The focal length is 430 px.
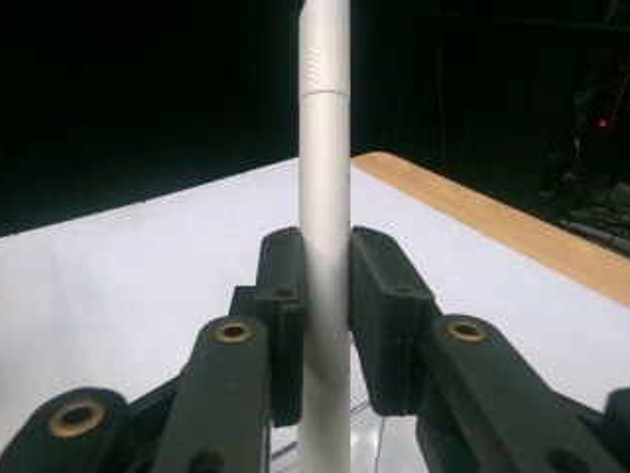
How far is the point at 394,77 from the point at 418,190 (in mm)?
990

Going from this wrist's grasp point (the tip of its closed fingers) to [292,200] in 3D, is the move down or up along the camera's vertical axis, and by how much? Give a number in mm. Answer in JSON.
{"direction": "up", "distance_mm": 47}

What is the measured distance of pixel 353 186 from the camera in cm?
51.1

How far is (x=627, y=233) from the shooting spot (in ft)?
5.943

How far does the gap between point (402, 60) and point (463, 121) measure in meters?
0.450

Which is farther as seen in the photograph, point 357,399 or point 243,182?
point 243,182

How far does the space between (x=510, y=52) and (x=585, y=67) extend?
40.5cm

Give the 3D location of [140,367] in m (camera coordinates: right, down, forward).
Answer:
(-0.116, 0.087, 0.275)

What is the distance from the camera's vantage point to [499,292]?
1.150ft

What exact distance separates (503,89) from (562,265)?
139.7cm

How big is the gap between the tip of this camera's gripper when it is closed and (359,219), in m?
0.333

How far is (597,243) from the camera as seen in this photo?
1750 mm

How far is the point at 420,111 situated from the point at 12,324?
4.865ft

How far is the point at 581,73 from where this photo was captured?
1703 mm

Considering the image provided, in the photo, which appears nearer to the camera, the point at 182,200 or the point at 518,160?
the point at 182,200

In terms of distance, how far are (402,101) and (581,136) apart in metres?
0.819

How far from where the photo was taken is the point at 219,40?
2.336ft

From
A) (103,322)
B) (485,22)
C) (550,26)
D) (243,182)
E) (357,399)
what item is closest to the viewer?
(357,399)

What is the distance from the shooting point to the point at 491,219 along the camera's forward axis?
0.476m

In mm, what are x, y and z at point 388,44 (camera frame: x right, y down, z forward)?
(224, -592, 1338)

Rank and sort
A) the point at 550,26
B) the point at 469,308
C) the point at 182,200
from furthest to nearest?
the point at 550,26, the point at 182,200, the point at 469,308

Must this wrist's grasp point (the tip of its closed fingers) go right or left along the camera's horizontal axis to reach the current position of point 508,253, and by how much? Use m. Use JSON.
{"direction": "right", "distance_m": 0.172}

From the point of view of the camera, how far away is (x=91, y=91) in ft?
1.999

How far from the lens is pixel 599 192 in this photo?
2.064 m

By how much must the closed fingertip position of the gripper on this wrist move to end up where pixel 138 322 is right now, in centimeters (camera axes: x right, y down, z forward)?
(-13.1, 5.8, 19.7)

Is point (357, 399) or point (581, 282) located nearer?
point (357, 399)

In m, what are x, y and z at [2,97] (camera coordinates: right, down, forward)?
(-0.424, -0.189, 0.544)
